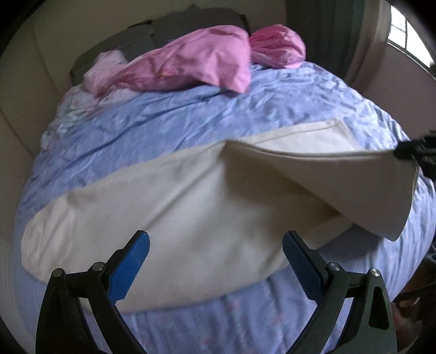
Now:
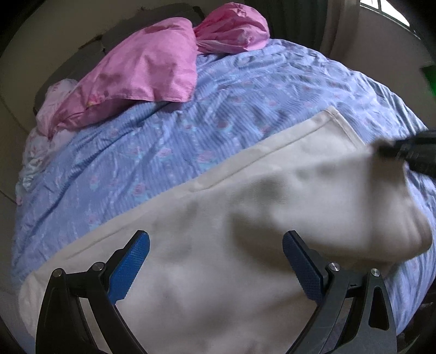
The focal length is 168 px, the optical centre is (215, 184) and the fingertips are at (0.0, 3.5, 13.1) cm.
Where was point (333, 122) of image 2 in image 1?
[338, 126]
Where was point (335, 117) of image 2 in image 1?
[340, 124]
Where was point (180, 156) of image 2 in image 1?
[239, 124]
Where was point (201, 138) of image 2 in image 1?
[254, 117]
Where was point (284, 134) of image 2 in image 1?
[306, 125]
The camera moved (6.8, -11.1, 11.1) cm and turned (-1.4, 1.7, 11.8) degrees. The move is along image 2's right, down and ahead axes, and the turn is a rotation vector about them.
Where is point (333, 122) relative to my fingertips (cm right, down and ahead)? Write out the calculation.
Same point in image 1: (338, 126)
Lens distortion: too large to triangulate
Estimated depth ≈ 21.5 cm
Right of the camera ≈ 19.8 cm
Down from the camera ≈ -10.4 cm
Offset = (right, down, depth) - fingertips = (19.8, -10.4, 21.5) - (0.0, 3.5, 13.1) = (19.8, -13.9, 8.4) cm
Is that point where the fingertips would close? no
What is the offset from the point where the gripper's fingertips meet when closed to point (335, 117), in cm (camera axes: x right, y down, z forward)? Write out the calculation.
Same point in image 1: (340, 124)
Lens distortion: too large to triangulate
Estimated depth ≈ 21.6 cm
Right of the camera ≈ 20.5 cm
Down from the camera ≈ -11.5 cm
Offset = (right, down, depth) - fingertips = (20.5, -11.5, 21.6) - (0.0, 3.5, 13.1) = (20.5, -15.0, 8.5) cm
Is that point where the fingertips would close? no
